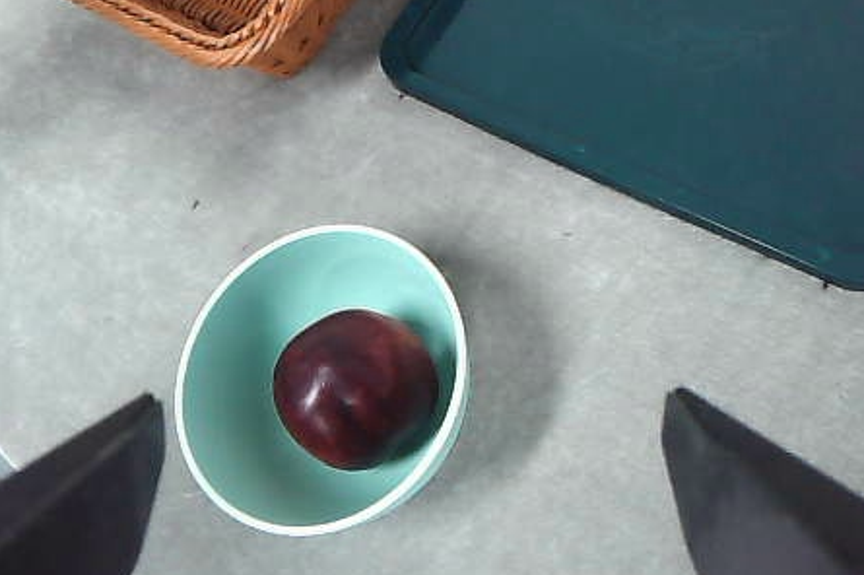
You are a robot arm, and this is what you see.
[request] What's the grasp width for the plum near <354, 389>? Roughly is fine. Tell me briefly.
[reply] The breadth of the plum near <354, 389> is about 6 cm.
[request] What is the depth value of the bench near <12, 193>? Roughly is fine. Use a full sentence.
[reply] The bench near <12, 193> appears at a camera distance of 51 cm.
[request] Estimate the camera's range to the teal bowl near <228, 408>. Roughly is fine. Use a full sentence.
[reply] The z-distance from the camera to the teal bowl near <228, 408> is 35 cm.
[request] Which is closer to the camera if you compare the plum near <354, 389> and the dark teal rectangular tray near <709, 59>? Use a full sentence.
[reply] Of the plum near <354, 389> and the dark teal rectangular tray near <709, 59>, the camera is closer to the plum.
